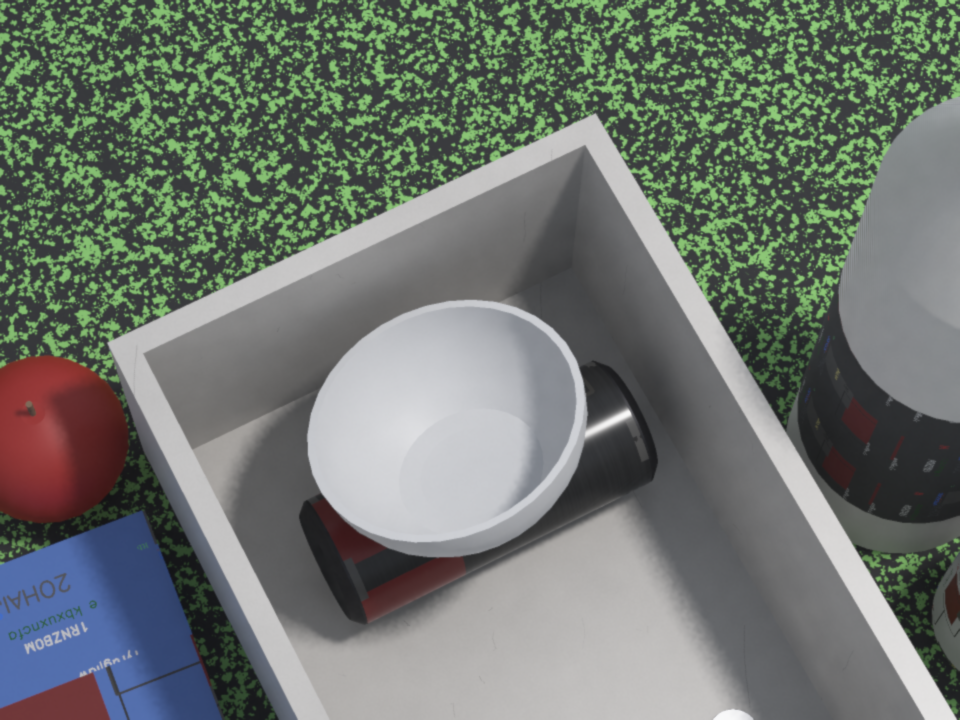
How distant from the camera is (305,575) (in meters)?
1.031

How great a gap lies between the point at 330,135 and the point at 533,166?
0.161 m

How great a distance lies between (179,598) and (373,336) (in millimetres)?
139

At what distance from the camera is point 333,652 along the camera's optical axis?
1020 mm

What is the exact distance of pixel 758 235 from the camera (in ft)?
3.573

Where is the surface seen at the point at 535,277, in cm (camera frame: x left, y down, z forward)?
(-2.3, -3.4, 106.9)

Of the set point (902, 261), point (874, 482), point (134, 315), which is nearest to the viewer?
point (902, 261)

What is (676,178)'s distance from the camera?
3.602 ft

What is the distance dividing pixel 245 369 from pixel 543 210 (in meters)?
0.130

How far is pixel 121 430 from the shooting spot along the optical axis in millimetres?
1014

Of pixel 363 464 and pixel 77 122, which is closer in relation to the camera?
pixel 363 464

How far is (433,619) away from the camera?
1025mm

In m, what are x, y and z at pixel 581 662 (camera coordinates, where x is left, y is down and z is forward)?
(-0.040, 0.118, 1.020)

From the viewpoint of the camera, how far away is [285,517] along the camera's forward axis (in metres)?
1.040

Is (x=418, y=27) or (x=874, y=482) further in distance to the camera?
(x=418, y=27)

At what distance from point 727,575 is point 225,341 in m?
0.223

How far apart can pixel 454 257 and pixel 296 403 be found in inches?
3.95

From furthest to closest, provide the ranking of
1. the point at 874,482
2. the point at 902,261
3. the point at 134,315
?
the point at 134,315 > the point at 874,482 > the point at 902,261

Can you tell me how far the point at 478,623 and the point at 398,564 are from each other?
0.186 feet

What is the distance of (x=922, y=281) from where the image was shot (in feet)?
2.700

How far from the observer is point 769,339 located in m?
1.072

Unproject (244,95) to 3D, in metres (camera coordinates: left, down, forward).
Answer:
(0.100, -0.112, 1.109)
